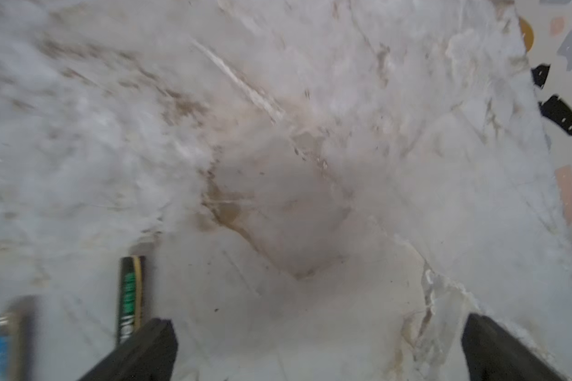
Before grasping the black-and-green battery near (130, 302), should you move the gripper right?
no
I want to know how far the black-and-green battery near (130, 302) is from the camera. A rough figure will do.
The black-and-green battery near (130, 302) sits 14 cm from the camera.
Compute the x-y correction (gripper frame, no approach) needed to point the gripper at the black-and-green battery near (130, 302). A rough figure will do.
Aligning the claw with the black-and-green battery near (130, 302) in the tool frame takes 8 cm to the left and 3 cm down.
